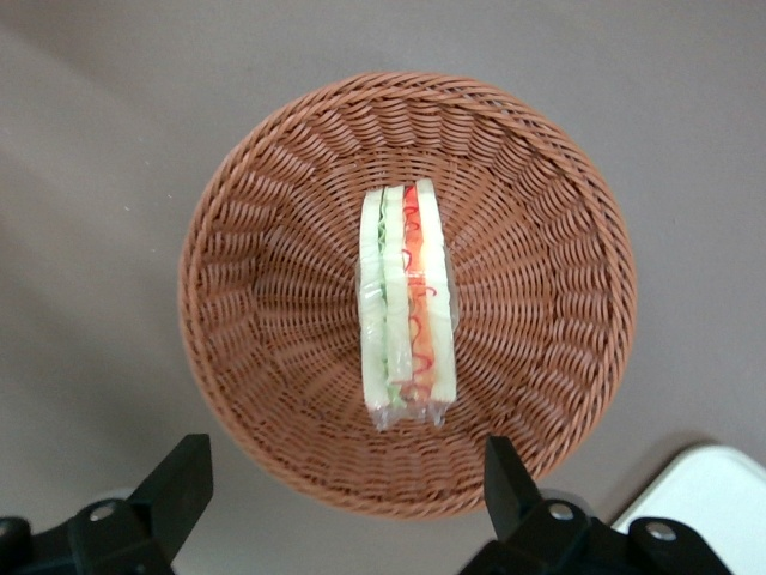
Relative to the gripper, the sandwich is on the right.
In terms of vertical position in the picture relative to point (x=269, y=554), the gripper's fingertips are further up.
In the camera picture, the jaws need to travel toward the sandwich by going up.
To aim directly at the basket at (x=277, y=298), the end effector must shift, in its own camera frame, up.
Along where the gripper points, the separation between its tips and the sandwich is 8.2 centimeters.
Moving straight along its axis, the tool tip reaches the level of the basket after 18.6 centimeters.
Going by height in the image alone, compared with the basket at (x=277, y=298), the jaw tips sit lower.
